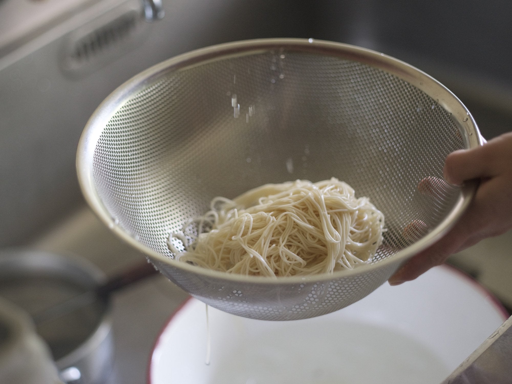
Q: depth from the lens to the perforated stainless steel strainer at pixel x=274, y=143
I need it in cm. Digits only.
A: 47.7
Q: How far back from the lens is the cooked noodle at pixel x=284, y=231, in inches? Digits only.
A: 16.7
